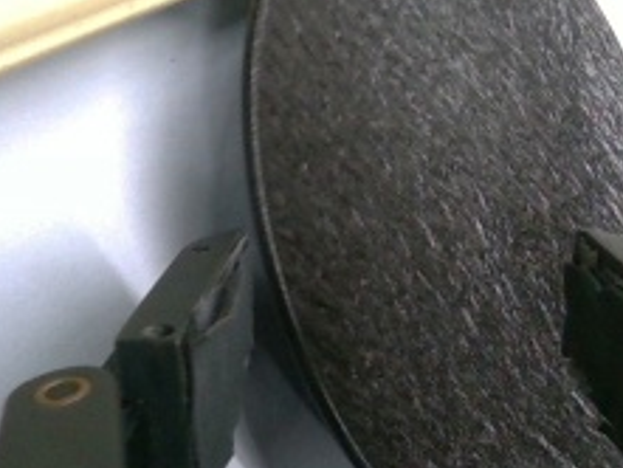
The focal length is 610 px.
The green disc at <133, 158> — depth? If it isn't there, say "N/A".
N/A
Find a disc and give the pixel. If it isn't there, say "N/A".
<449, 210>
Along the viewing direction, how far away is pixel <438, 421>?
Its depth is about 14.1 cm.
